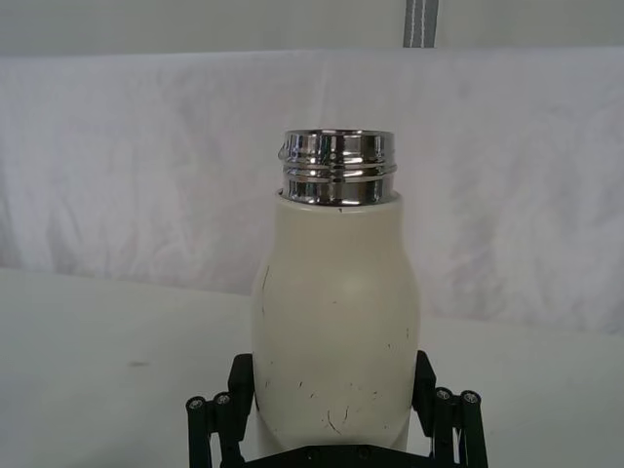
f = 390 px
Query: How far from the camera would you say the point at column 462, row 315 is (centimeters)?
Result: 52.4 centimeters
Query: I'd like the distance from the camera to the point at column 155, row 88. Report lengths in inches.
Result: 20.5 inches
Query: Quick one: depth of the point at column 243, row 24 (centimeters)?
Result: 71.1 centimeters
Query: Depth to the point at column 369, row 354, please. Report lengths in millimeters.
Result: 131 millimeters
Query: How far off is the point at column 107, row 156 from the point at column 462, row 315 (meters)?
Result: 0.561 meters
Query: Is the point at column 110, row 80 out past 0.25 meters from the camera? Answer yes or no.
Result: yes
